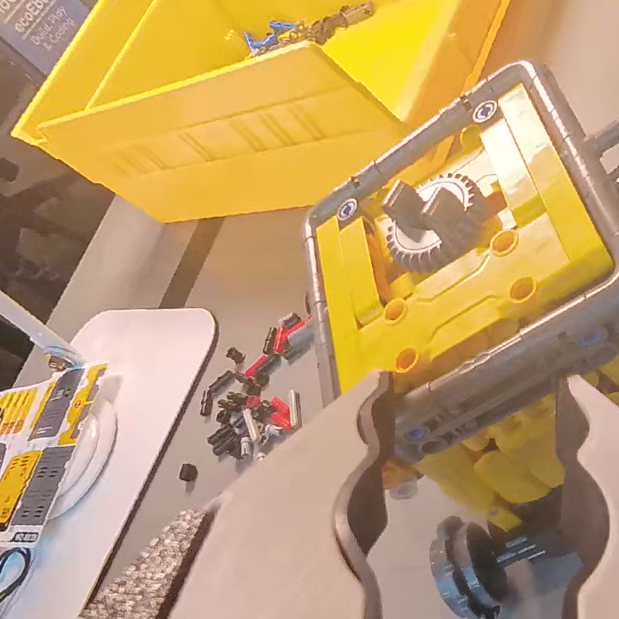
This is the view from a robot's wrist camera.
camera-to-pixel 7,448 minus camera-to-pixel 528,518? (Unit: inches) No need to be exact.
By about 13 inches.

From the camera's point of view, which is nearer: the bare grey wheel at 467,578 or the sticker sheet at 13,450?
The bare grey wheel, I think.

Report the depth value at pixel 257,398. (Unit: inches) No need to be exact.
That's 15 inches.

